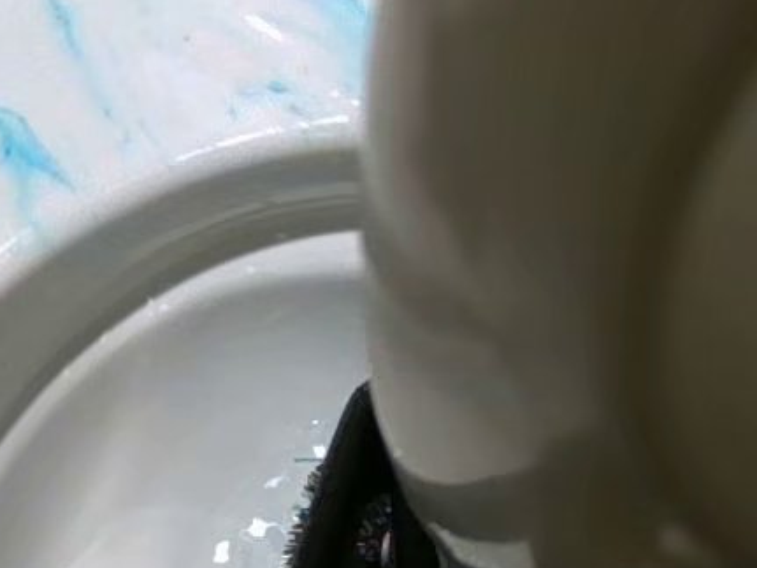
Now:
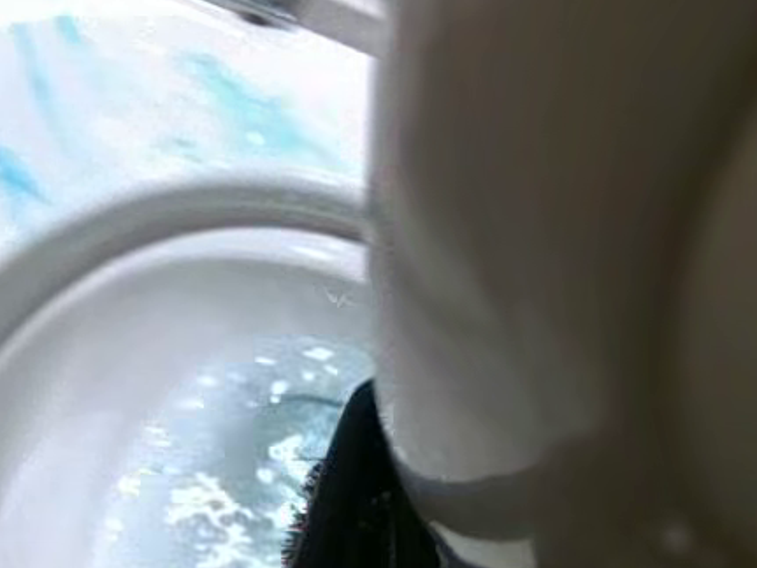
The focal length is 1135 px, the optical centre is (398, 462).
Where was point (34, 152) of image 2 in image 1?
[52, 112]
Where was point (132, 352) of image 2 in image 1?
[204, 416]
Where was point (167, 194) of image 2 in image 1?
[254, 167]
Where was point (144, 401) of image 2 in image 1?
[222, 484]
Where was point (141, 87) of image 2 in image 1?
[211, 5]
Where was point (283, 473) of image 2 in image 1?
hidden
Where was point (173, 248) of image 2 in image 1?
[260, 261]
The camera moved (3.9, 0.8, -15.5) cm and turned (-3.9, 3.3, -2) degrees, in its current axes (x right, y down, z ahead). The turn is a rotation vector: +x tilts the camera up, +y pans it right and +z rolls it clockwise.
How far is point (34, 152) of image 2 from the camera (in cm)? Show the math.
Match in image 1: (52, 112)
Lens distortion: small
With the camera's turn undone = (52, 112) rotated by (3.9, -3.3, 2) degrees = (-16, 4)
Disparity in y = 4 - 152 = -148 px
Pixels from centre = 4 - 462 = -458 px
Depth = (focal length * move down - pixels from centre * move ahead) / disparity = (1135 * 0.8 - (-458) * (-15.5)) / (-148) = (908 - 7099) / (-148) = -6191 / (-148) = 41.8 cm
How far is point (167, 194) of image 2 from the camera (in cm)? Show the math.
Match in image 1: (254, 167)
Lens distortion: small
With the camera's turn undone = (254, 167) rotated by (3.9, -3.3, 2) degrees = (195, 74)
Disparity in y = 74 - 194 = -120 px
Pixels from centre = 74 - 462 = -388 px
Depth = (focal length * move down - pixels from centre * move ahead) / disparity = (1135 * 0.8 - (-388) * (-15.5)) / (-120) = (908 - 6014) / (-120) = -5106 / (-120) = 42.5 cm
